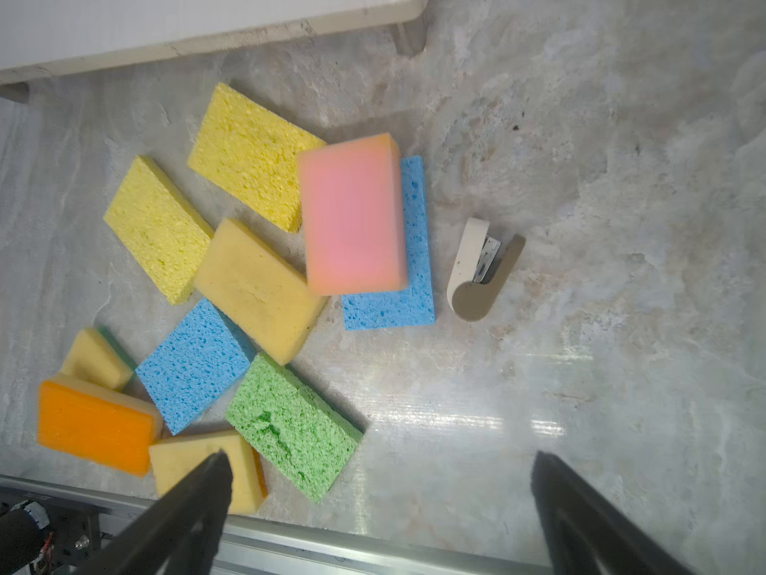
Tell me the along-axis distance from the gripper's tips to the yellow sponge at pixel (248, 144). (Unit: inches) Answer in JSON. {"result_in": 9.6}
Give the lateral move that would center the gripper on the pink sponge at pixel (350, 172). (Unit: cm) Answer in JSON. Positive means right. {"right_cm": -2.8}
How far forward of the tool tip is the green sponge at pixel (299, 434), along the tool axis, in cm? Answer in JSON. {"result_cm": 13.8}
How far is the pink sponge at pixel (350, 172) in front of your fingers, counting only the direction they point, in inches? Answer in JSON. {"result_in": 7.1}
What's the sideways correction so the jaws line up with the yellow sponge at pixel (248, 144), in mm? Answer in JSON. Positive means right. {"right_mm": -125}
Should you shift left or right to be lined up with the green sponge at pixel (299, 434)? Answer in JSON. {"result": "left"}
